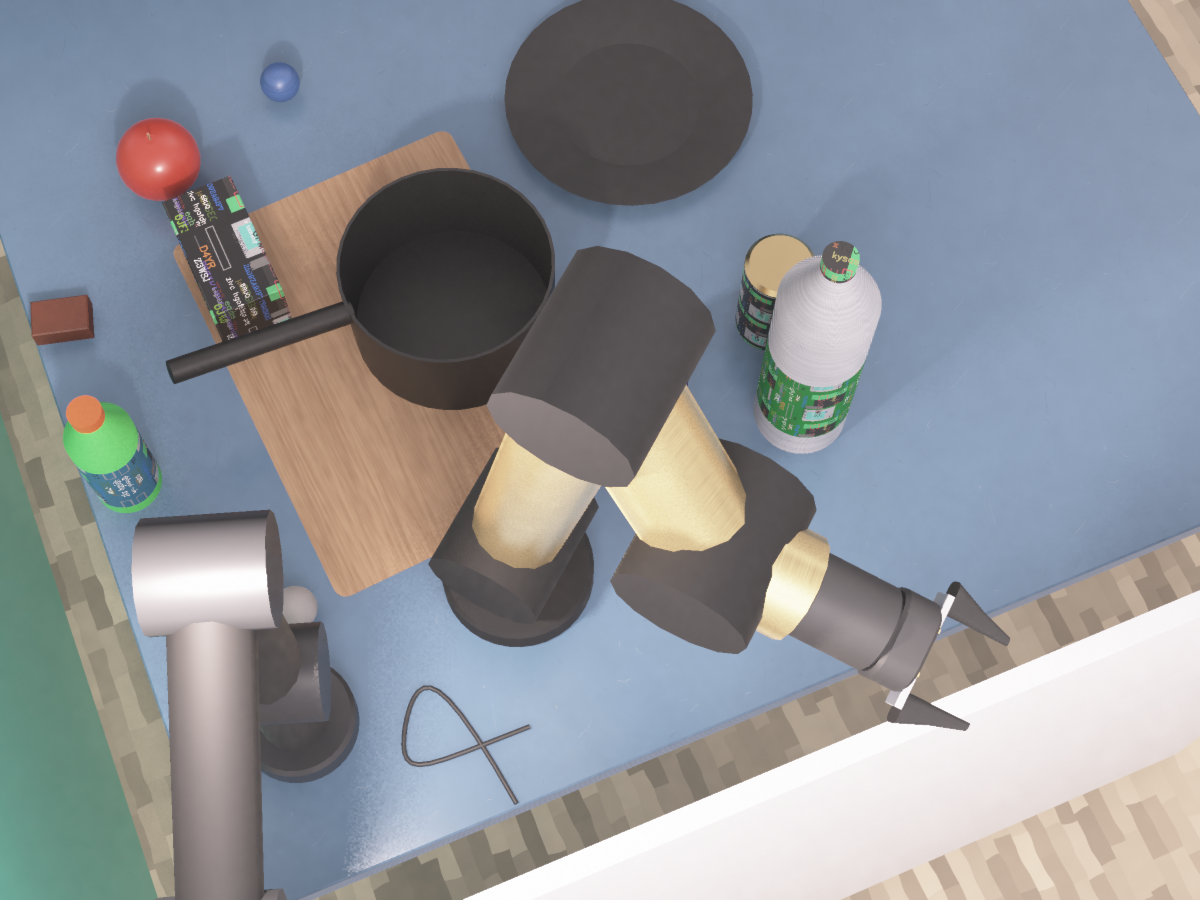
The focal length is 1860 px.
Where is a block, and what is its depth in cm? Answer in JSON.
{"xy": [62, 320], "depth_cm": 177.3}
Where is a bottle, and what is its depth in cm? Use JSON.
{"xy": [816, 349], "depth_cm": 154.0}
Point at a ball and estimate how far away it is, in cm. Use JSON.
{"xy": [299, 605], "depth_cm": 165.3}
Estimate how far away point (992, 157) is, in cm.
187.3
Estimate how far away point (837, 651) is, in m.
1.306
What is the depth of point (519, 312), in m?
1.800
